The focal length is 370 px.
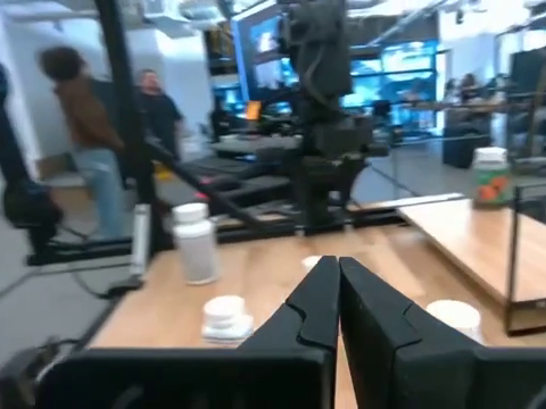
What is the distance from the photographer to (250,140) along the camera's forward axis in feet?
4.889

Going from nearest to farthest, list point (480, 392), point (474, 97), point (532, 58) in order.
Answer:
point (480, 392) < point (532, 58) < point (474, 97)

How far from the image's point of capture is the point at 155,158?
30.80 inches

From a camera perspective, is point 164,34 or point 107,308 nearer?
point 107,308

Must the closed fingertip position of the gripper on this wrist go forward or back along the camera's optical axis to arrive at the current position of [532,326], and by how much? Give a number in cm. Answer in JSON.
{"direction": "forward", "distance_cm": 29.7}

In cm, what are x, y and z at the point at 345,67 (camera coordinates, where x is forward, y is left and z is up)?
(43.6, -8.7, 16.4)

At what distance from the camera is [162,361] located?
0.036 meters

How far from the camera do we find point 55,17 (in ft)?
14.367

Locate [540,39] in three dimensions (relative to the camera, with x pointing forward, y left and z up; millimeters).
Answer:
(4008, -3120, 1931)

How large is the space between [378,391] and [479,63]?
5316mm

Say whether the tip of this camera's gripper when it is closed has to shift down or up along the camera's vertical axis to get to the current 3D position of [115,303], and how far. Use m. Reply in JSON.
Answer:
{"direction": "down", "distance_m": 0.141}

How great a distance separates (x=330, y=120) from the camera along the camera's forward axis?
46.6 cm

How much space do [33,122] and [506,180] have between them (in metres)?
5.123

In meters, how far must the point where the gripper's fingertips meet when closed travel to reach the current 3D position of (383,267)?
0.535

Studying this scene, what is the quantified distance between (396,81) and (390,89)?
0.122 m

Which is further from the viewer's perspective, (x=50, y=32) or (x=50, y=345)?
(x=50, y=32)

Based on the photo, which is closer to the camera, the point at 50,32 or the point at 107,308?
the point at 107,308

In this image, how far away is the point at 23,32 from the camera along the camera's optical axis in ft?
14.264

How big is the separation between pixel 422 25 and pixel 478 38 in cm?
70.1

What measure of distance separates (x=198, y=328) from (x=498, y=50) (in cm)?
514.3

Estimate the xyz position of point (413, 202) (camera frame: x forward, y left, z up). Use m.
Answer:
(0.906, -0.357, 0.004)

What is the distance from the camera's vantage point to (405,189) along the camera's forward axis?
3.438m

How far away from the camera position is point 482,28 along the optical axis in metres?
4.284

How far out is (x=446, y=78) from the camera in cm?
458.5

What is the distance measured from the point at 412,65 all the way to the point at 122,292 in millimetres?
4930

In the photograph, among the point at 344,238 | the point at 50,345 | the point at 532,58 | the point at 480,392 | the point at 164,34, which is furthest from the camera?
the point at 164,34

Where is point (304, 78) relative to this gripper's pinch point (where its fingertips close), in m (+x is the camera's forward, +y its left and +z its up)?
(0.340, -0.019, 0.172)
